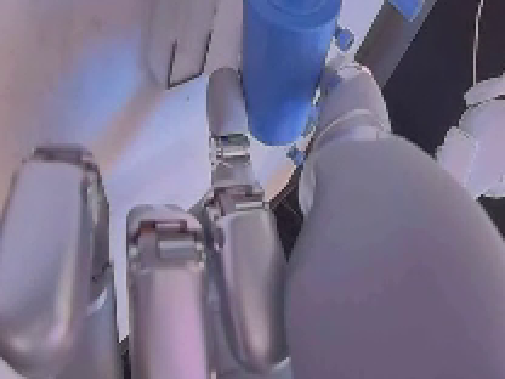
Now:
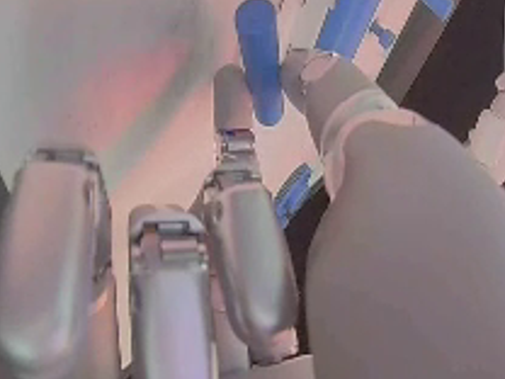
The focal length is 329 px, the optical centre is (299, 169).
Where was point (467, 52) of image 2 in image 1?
[435, 63]
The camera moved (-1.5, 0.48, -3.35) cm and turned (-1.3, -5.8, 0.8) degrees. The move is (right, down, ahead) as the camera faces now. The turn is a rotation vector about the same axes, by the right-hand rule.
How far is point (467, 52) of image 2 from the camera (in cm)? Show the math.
In image 1: (435, 63)
Lens distortion: too large to triangulate
Depth by eye ≈ 70.3 cm
